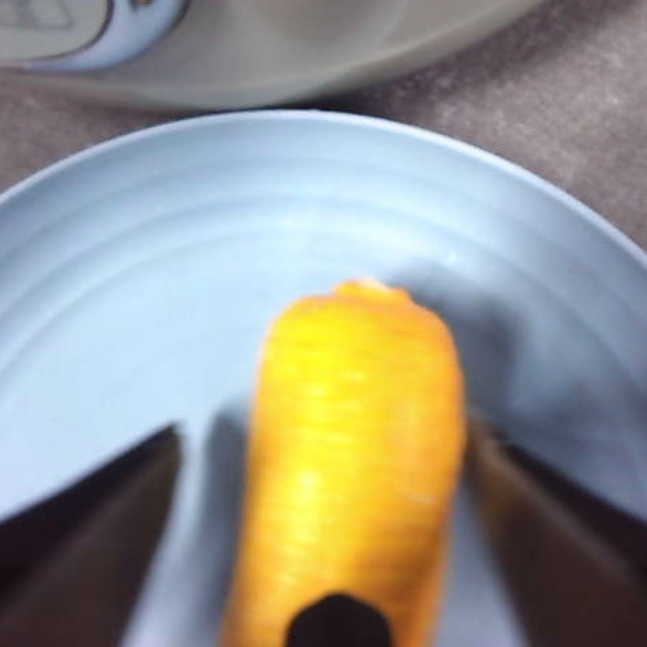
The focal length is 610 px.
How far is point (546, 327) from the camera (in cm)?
13.4
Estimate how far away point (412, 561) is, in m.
0.098
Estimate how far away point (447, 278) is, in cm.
14.0
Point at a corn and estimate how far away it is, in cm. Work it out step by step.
Location: (352, 455)
Endpoints: (248, 456), (456, 485)
Size in the image = √((456 − 248)² + (485 − 456)²) = 210 px
True size ≈ 3.7 cm
Depth = focal length × true size ÷ size in the image = 610 × 3.7 ÷ 210 = 10.7 cm
